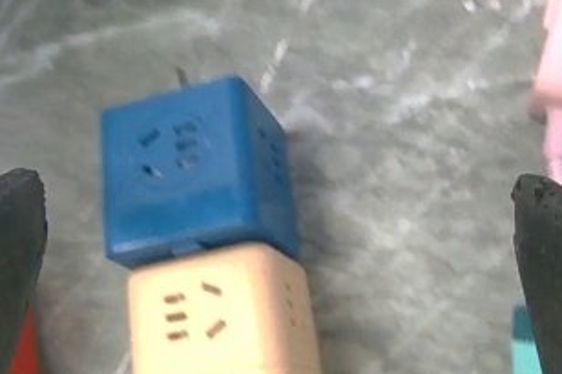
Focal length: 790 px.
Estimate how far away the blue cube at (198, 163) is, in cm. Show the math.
Real size ≈ 6.1 cm
Endpoints: (195, 86), (202, 248)
Size in pixels = √((202 - 195)² + (248 - 86)²) = 162 px
Distance from the camera = focal length · real size / size in pixels = 790 · 6.1 / 162 = 29.7 cm
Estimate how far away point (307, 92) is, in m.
0.351
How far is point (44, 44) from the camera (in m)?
0.393
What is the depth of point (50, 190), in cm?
37.0
